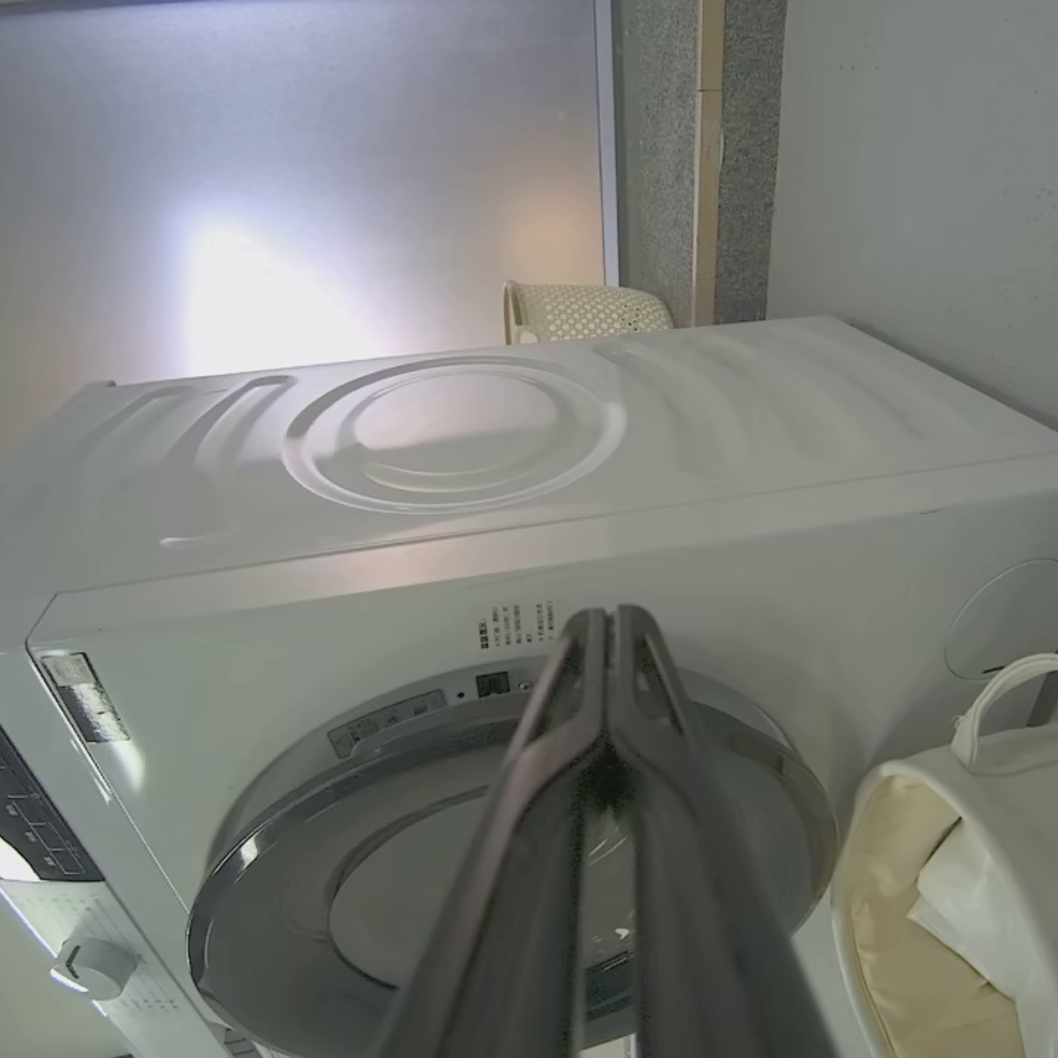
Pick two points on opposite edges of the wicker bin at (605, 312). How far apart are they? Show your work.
Physical span ≈ 24.1 cm
Edge pixels: (503, 312), (669, 312)
Apparent span = 669 − 503 = 166 px
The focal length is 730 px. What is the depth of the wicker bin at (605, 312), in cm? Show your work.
Depth = focal length × physical span ÷ apparent span = 730 × 24.1 ÷ 166 = 106.0 cm
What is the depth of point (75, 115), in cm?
97.7
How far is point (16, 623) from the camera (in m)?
0.390
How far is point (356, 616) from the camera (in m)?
0.425
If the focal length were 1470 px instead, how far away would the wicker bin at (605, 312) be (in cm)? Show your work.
Depth = focal length × physical span ÷ apparent span = 1470 × 24.1 ÷ 166 = 213.4 cm
